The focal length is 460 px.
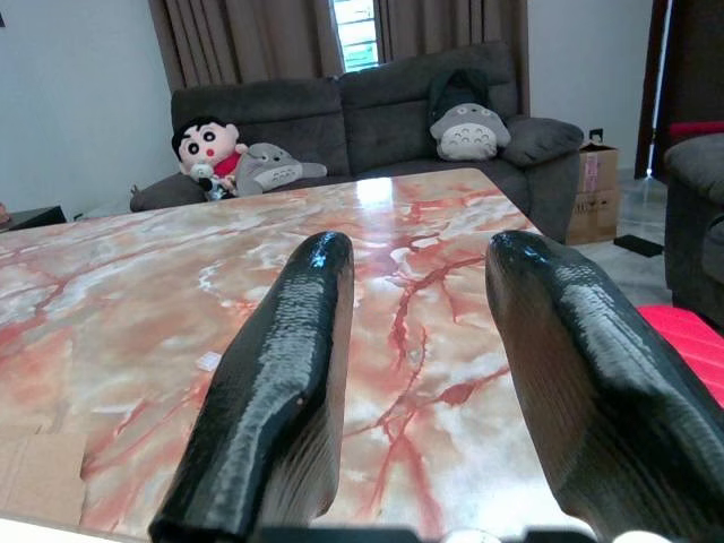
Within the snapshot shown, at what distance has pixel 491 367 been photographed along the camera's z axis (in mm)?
277

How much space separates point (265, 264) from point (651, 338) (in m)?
0.441

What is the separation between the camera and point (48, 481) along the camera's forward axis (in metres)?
0.243

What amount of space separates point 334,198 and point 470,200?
0.209m

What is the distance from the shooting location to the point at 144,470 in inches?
9.44

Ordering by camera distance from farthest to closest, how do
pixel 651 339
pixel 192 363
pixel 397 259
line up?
pixel 397 259
pixel 192 363
pixel 651 339

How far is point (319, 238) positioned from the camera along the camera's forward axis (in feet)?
0.323

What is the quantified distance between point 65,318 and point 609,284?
1.589 feet

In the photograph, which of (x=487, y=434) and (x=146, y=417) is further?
(x=146, y=417)

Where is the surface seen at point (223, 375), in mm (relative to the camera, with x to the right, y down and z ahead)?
(-18, 15, 62)

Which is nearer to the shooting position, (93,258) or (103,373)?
(103,373)

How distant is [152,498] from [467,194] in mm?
514

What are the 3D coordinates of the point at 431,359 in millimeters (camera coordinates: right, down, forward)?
(47, 61, 294)

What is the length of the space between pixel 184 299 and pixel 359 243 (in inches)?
7.31

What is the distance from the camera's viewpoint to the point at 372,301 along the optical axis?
1.224 feet

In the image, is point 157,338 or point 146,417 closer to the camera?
point 146,417

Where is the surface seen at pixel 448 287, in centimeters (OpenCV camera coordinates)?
(7.5, 2.0, 37.8)

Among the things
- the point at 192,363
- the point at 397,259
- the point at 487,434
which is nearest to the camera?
the point at 487,434

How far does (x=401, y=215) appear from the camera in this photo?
57.0cm

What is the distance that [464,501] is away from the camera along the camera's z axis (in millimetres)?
198

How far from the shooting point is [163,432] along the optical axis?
0.866 ft

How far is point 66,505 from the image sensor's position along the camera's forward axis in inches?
8.93

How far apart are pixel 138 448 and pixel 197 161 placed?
182.4 centimetres
